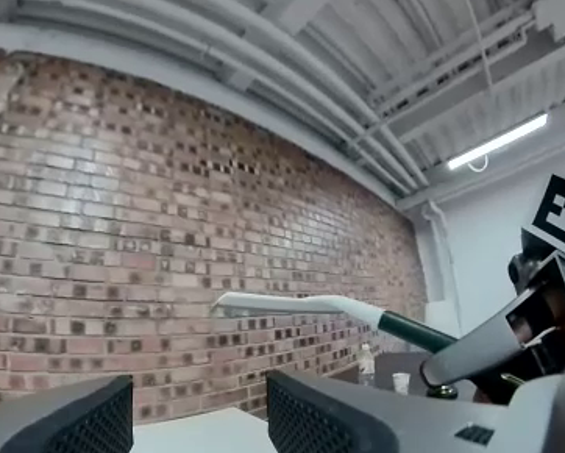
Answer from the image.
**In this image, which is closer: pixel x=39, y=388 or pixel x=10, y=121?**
pixel x=39, y=388

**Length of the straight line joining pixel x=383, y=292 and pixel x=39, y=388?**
about 249 cm

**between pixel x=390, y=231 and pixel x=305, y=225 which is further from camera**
pixel x=390, y=231

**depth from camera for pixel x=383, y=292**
about 221 cm

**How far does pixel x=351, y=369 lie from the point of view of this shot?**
about 143 cm

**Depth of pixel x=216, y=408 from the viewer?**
about 75 cm

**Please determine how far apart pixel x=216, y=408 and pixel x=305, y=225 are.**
about 117 cm

